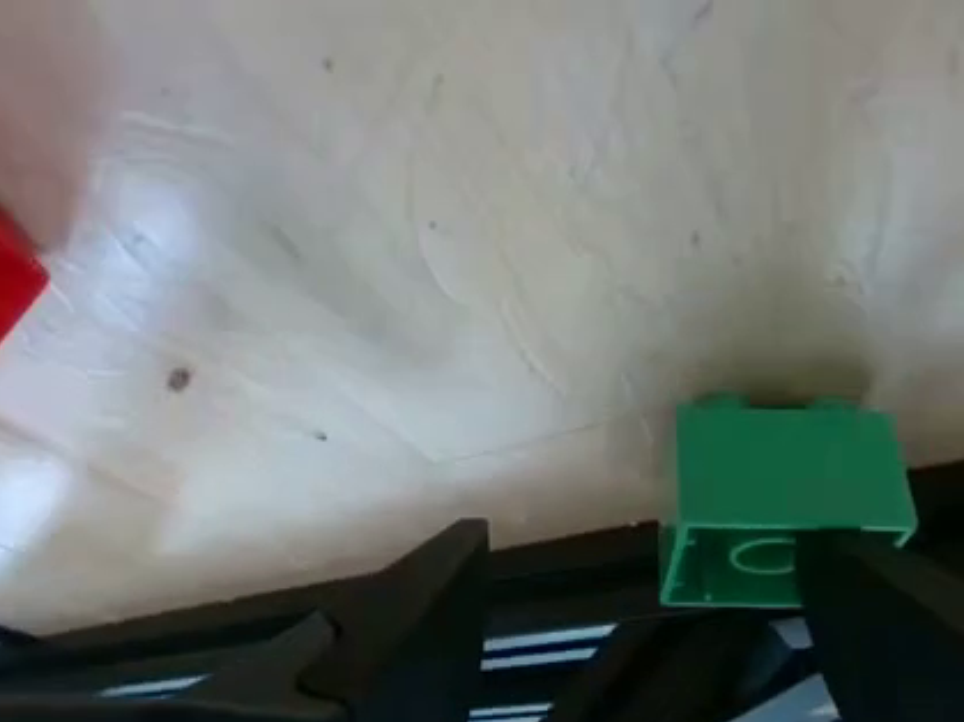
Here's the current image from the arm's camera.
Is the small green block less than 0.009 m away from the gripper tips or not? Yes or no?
No.
